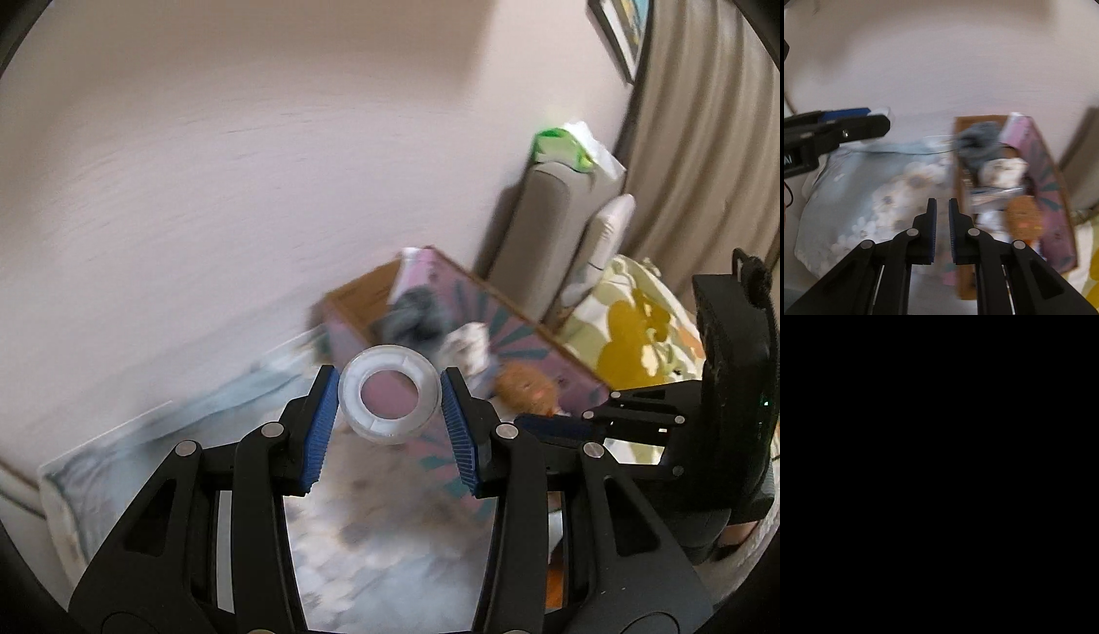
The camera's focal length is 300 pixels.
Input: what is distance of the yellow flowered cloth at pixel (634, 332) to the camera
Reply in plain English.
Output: Around 549 mm.
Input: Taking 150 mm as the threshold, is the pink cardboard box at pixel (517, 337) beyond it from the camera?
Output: yes
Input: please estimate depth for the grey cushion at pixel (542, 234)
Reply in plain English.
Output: Around 436 mm.
